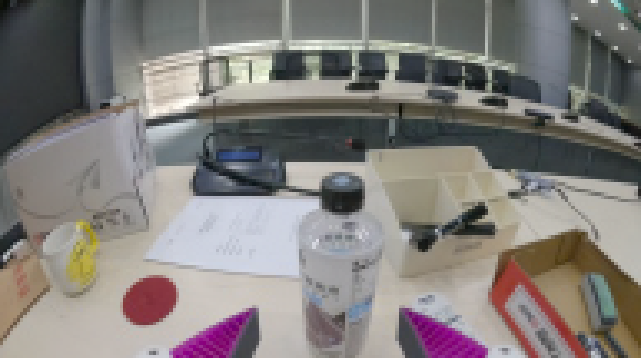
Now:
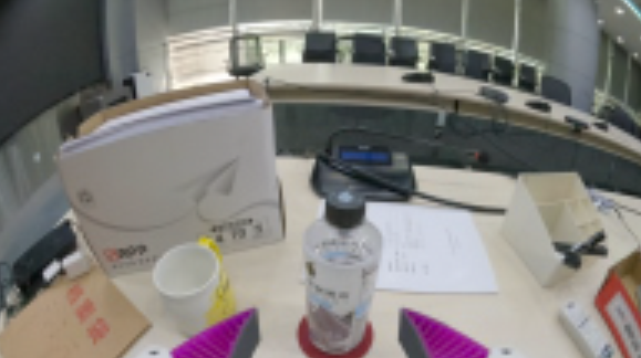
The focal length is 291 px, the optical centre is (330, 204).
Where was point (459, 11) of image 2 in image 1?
[429, 20]
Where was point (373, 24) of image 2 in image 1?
[342, 40]
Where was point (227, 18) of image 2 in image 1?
[198, 41]
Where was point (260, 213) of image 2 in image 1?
[124, 204]
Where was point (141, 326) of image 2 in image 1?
[43, 287]
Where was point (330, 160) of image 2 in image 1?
[208, 162]
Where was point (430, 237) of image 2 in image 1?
[275, 224]
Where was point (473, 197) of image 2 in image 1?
hidden
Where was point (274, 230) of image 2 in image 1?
[137, 219]
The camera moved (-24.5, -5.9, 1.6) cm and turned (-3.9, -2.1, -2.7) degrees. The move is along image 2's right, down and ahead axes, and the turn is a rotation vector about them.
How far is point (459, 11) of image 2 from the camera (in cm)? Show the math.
In image 1: (429, 20)
Lens distortion: too large to triangulate
Estimated depth: about 405.9 cm
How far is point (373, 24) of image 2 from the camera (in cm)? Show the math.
In image 1: (342, 40)
Lens distortion: too large to triangulate
Estimated depth: about 421.2 cm
